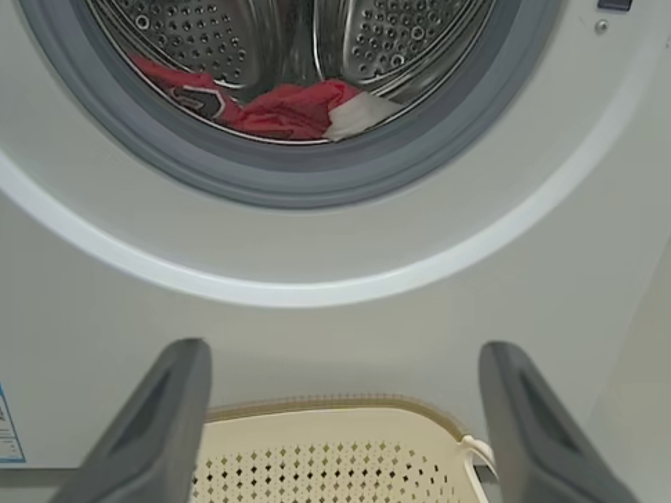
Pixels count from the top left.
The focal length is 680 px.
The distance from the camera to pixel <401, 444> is 54 cm.
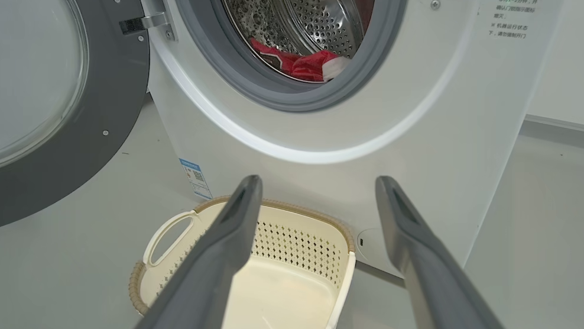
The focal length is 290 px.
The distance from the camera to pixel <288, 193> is 50 cm.
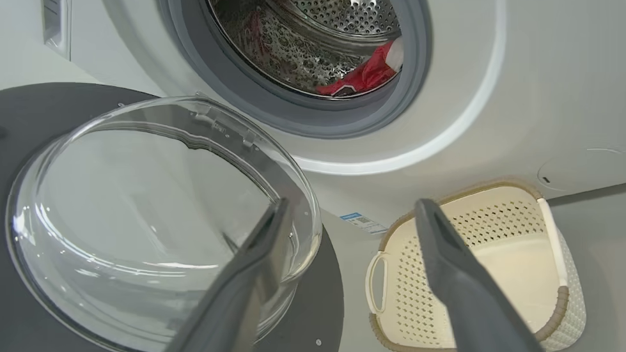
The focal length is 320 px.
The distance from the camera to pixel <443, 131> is 41 cm.
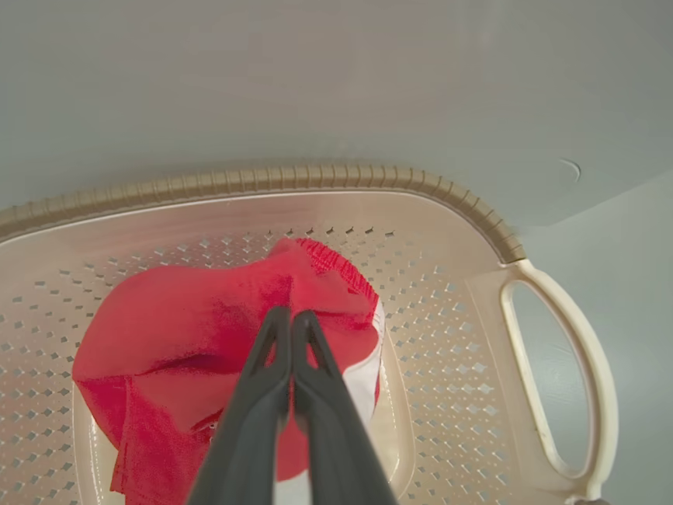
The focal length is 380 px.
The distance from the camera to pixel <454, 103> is 20 cm.
